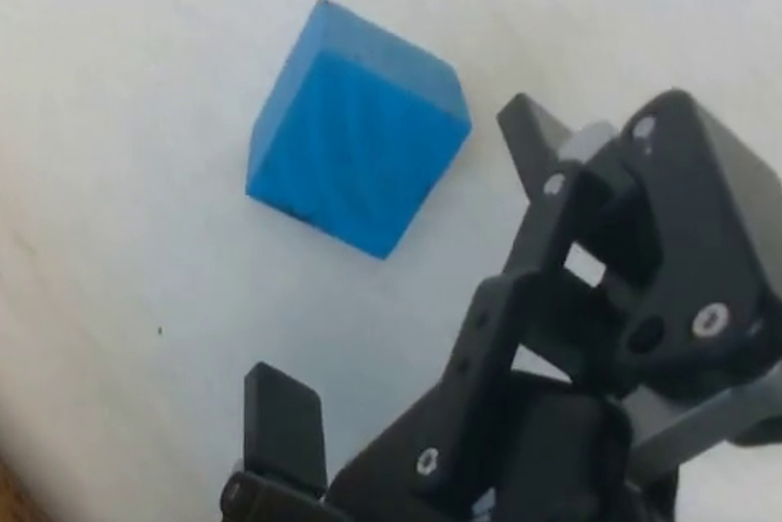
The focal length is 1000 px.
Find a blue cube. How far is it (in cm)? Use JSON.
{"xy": [362, 124], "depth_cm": 28.4}
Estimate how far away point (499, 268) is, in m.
0.365
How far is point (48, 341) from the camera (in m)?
0.390
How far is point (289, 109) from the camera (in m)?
0.282
